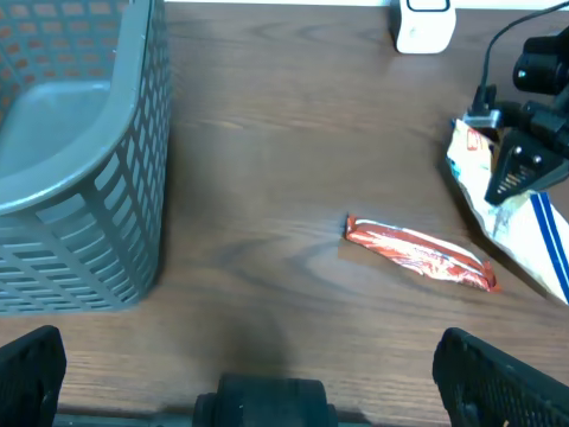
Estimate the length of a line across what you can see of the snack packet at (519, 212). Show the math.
Physical size ≈ 7.0 cm
Opposite edges: (493, 241), (538, 193)
Size in the image = √((538 − 493)² + (241 − 193)²) = 66 px
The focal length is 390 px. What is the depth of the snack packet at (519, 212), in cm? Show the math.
Depth = focal length × physical size / size in the image = 390 × 7.0 / 66 = 41.4 cm
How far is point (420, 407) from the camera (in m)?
0.37
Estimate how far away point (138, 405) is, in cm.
37.3
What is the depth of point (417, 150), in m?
0.54
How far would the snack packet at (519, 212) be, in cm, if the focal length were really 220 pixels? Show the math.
Depth = focal length × physical size / size in the image = 220 × 7.0 / 66 = 23.3 cm
